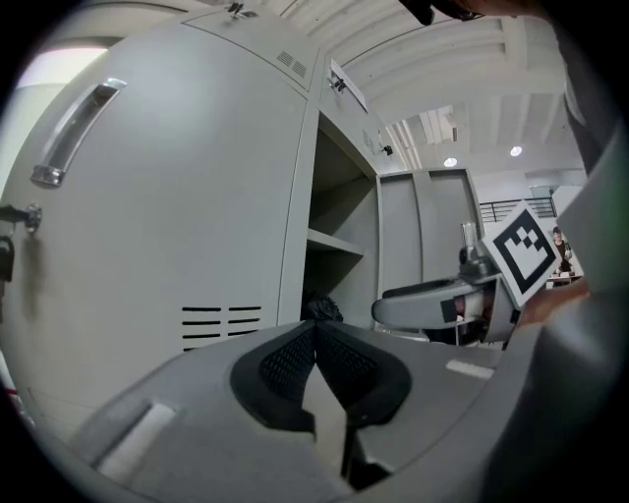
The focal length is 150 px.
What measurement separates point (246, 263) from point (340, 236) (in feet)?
1.229

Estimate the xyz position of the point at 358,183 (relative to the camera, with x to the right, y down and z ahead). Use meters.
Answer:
(0.140, -0.212, 0.438)

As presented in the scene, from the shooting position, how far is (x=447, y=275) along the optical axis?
26.4 centimetres

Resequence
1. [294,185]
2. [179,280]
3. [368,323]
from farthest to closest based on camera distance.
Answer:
1. [368,323]
2. [294,185]
3. [179,280]

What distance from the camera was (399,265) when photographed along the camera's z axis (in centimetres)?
32.6

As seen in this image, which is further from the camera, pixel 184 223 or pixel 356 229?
pixel 356 229

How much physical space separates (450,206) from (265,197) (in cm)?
40.6

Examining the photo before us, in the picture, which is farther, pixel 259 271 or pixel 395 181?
pixel 395 181

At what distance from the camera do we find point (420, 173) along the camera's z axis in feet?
1.031

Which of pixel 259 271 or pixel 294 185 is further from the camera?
pixel 294 185

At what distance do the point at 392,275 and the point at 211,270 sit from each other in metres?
0.358

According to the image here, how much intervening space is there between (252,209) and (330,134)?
254 mm

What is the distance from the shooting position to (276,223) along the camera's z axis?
0.146 meters

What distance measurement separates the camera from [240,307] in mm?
115

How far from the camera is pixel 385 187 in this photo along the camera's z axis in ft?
1.209

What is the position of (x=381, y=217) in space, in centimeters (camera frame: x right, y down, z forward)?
(17.4, -8.3, 35.8)

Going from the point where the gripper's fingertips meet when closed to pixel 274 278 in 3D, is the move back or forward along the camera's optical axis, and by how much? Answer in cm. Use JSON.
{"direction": "forward", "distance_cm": 3.1}

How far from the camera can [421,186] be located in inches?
12.26

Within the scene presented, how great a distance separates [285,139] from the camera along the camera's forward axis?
6.15 inches

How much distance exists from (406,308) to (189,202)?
0.651 ft

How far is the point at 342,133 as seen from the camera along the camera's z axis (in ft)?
0.841

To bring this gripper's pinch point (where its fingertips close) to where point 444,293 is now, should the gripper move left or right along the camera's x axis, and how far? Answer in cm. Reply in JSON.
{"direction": "right", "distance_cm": 9.9}

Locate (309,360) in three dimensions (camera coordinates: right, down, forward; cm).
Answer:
(-0.4, 8.0, 9.3)

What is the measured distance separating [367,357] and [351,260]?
37.1 centimetres

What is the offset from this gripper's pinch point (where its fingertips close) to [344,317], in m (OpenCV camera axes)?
(0.080, 0.145, 0.295)

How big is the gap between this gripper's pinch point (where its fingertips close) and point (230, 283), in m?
0.081

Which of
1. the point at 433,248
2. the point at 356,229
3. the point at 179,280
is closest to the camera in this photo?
the point at 179,280
